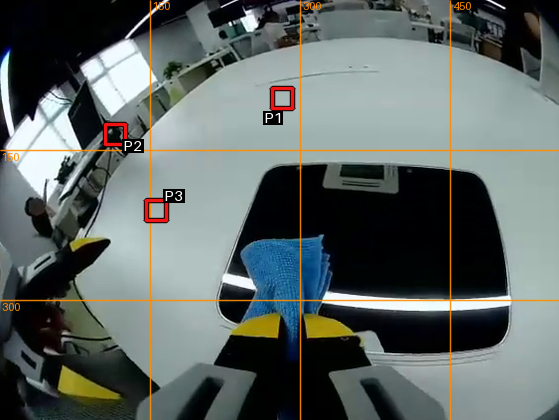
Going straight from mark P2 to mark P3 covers 70.9 centimeters.
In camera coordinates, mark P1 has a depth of 36.5 centimeters.
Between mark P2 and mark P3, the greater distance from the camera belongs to mark P2.
